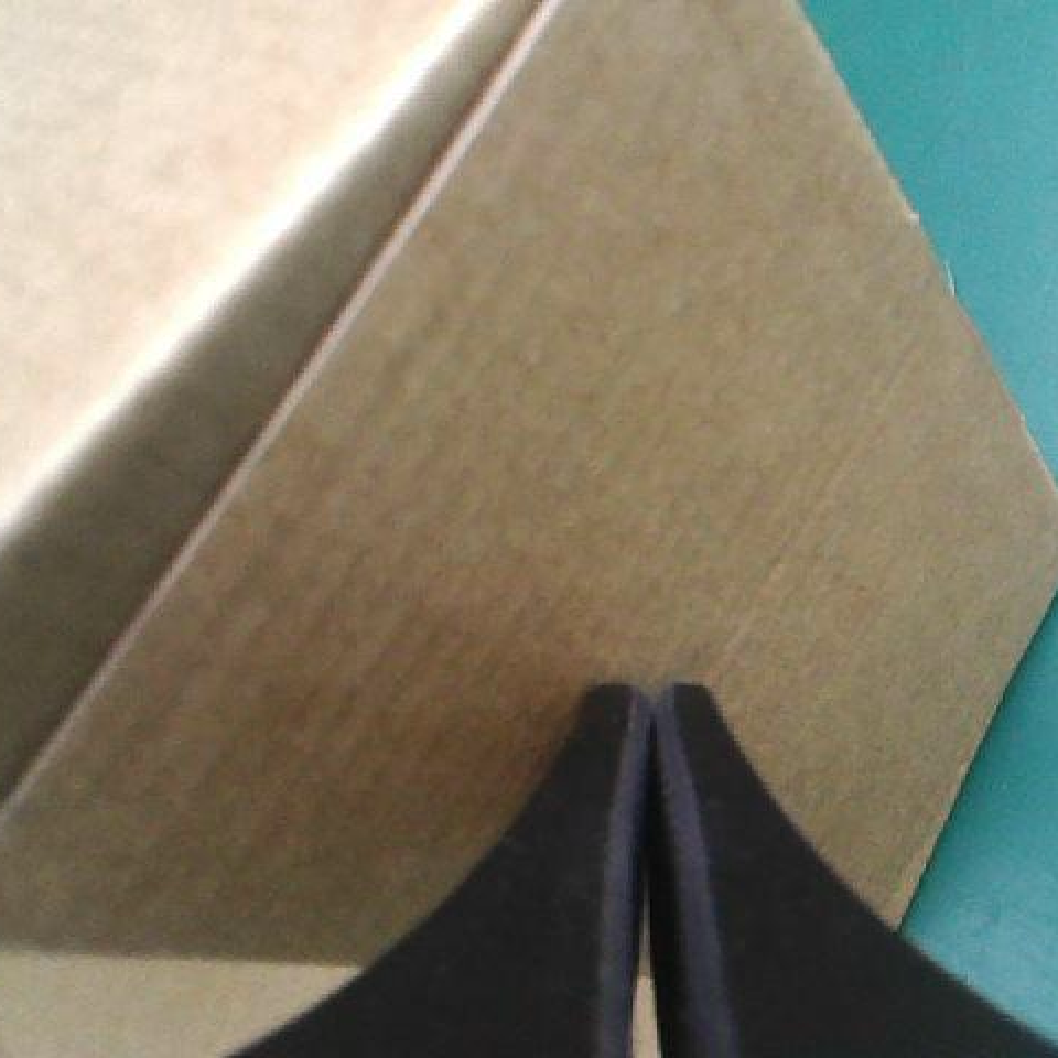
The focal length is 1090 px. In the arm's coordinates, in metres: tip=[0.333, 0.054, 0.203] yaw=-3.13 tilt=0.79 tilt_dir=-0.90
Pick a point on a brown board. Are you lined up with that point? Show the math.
Brown board: pixel (596, 439)
Going straight down, the gripper lands at: (842, 760)
Gap right in the image ≈ 0.010 m (as if seen from straight overhead; perspective puts the point's pixel left of the landing spot)
Gap up in the image ≈ 0.029 m
Image right, in the arm's axes = (cos(yaw), sin(yaw)) = (cos(-3.13), sin(-3.13)) = (-1.000, -0.012)
Image up, in the arm's axes = (-sin(yaw), cos(yaw)) = (0.012, -1.000)
Move = gap right × image right + gap up × image up = 0.010 × (-1.000, -0.012) + 0.029 × (0.012, -1.000) = (-0.010, -0.029) m
New position = tip + move = (0.333, 0.054) + (-0.010, -0.029) = (0.323, 0.025) m
Distance to move = √((-0.010)² + (-0.029)²) = 0.031 m
Lined up (within 0.02 m)? 0.031 ≥ 0.02, so no
